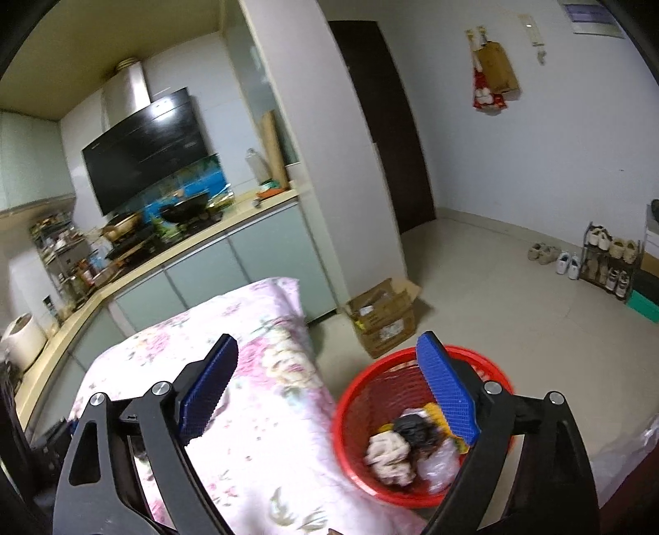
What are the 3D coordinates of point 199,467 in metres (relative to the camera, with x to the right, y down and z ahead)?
(-0.152, 0.235, 0.204)

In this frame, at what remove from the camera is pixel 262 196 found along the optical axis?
1.201 meters

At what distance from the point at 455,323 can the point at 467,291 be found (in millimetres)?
264

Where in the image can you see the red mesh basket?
(358, 420)

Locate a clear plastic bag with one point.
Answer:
[439, 467]

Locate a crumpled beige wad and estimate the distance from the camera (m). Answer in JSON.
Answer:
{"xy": [387, 453], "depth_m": 0.237}

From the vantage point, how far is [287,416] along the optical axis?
25.2 centimetres

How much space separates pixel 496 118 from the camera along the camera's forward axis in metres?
1.180

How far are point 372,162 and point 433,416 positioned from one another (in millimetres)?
943

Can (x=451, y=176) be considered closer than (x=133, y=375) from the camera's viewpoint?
No

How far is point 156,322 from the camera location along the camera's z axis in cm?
108.5

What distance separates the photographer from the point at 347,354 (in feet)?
3.927

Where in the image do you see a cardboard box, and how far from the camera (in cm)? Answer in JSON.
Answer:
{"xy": [383, 321], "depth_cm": 105.5}

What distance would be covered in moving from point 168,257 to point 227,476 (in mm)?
1096

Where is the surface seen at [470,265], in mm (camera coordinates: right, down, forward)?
(929, -34, 1455)

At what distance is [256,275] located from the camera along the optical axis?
122.9 centimetres

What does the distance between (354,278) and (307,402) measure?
2.876 ft

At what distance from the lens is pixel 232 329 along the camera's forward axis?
0.451 metres

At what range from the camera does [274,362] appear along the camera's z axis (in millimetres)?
340

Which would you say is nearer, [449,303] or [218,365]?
[218,365]

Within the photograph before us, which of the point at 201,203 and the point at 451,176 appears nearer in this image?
the point at 201,203
